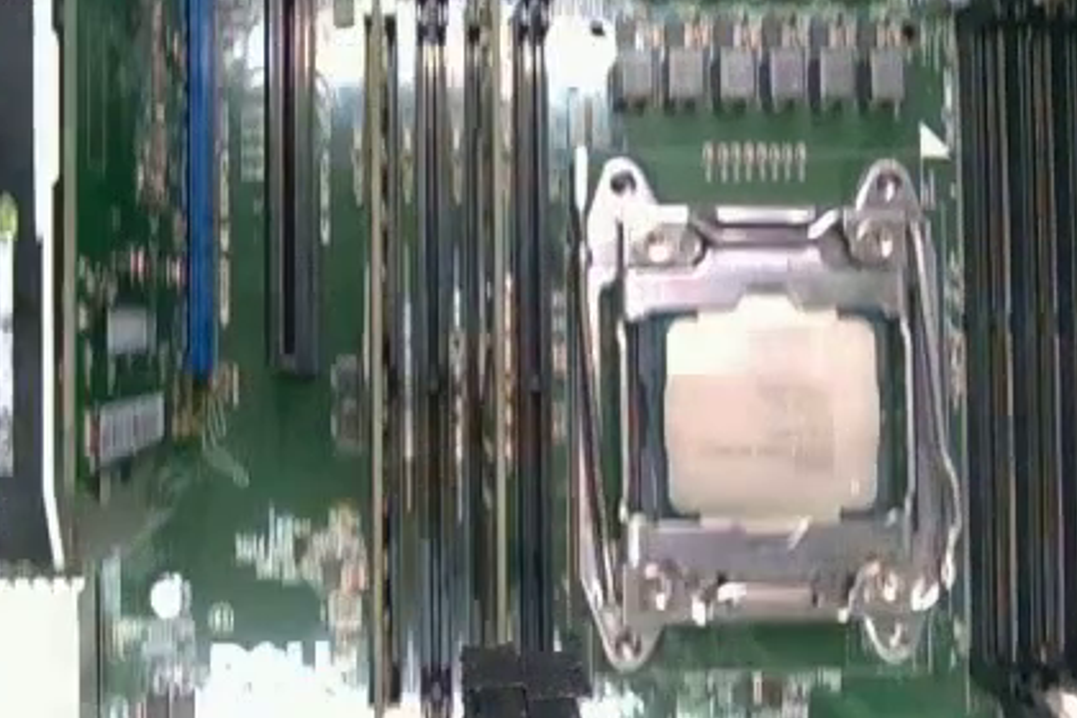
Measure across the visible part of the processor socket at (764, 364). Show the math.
Real size ~ 8.3 cm
Endpoints: (762, 209), (768, 619)
Apparent size = sqrt((768 - 762)**2 + (619 - 209)**2) = 410 px
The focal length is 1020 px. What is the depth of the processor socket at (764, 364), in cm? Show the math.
Depth = focal length * real size / apparent size = 1020 * 8.3 / 410 = 20.6 cm
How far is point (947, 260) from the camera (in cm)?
21.2
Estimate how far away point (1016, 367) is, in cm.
21.1
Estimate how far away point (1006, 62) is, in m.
0.209
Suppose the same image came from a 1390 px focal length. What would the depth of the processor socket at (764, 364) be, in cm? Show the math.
Depth = focal length * real size / apparent size = 1390 * 8.3 / 410 = 28.1 cm
